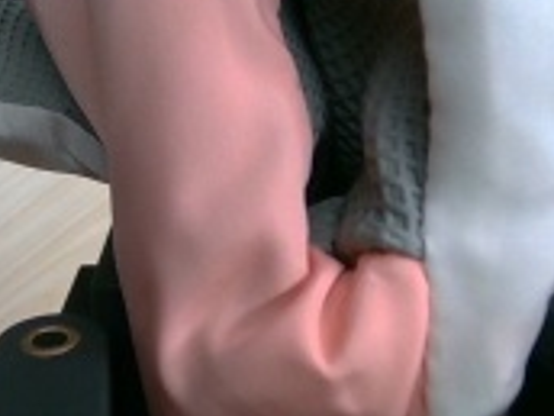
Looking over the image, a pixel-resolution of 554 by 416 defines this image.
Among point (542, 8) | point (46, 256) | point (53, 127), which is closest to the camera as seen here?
point (542, 8)

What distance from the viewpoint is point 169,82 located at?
6.4cm

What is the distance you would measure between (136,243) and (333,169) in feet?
0.082

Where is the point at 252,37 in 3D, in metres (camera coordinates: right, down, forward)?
(-0.002, -0.016, 0.065)

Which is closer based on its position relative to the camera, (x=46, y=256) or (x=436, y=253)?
(x=436, y=253)

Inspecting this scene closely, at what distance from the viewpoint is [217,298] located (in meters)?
0.068

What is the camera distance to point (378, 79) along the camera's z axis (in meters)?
0.071

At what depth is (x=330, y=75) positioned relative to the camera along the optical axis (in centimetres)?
7.6

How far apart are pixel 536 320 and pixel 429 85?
0.092 ft

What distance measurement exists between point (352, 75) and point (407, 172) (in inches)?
0.51

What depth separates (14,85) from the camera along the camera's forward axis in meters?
0.082

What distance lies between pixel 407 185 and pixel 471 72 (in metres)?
0.012

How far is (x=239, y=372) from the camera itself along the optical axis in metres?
0.068

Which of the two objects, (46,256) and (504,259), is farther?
(46,256)

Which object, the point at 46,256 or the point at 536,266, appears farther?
the point at 46,256

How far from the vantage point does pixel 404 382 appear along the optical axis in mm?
69

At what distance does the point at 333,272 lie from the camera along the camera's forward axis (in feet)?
0.234

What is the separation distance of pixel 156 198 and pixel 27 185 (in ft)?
0.770

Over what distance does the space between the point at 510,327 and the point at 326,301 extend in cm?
1.9

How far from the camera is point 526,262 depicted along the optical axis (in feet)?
0.234

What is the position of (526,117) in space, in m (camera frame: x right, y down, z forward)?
(0.023, -0.008, 0.066)

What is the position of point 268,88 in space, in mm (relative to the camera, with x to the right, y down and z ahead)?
(-1, -11, 66)

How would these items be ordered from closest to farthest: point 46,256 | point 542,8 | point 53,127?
1. point 542,8
2. point 53,127
3. point 46,256
